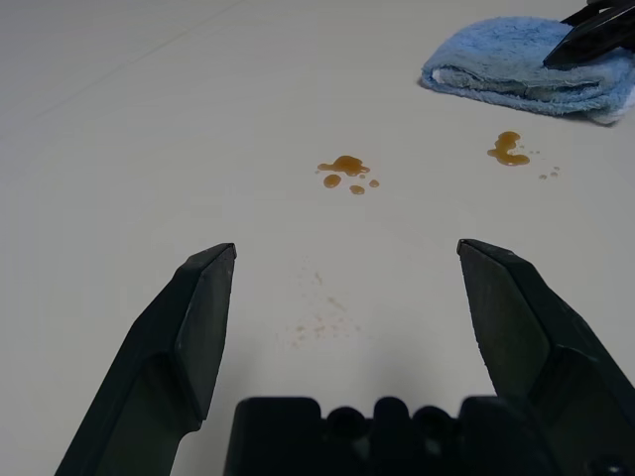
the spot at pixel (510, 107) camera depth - 35.3 cm
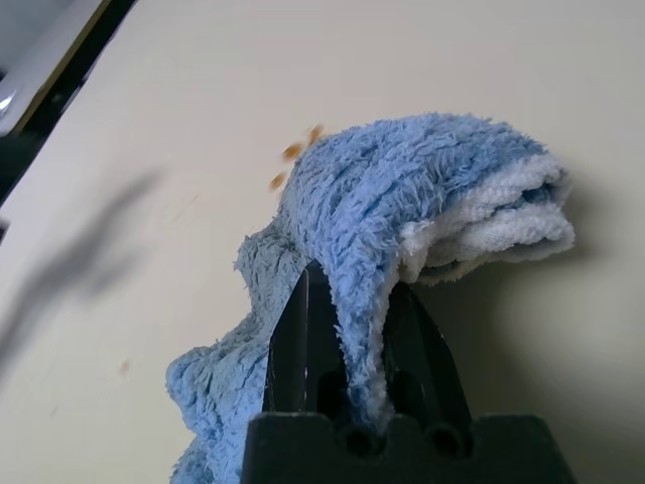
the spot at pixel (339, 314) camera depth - 9.4 cm
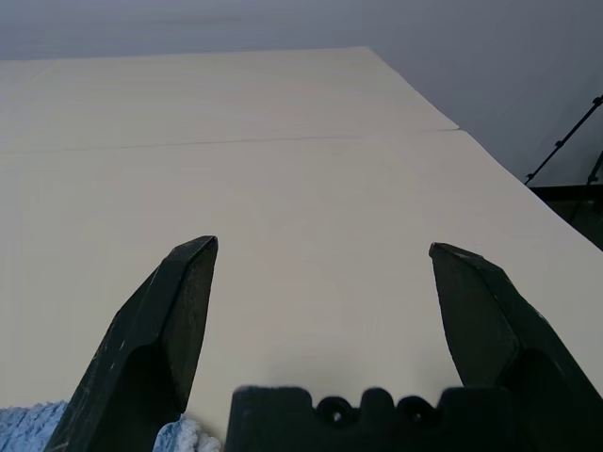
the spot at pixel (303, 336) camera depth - 21.1 cm
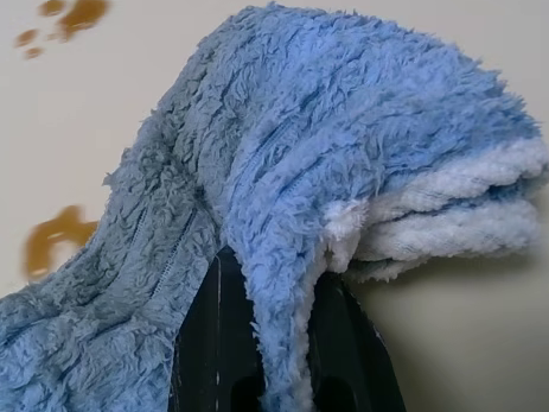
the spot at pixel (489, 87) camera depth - 10.4 cm
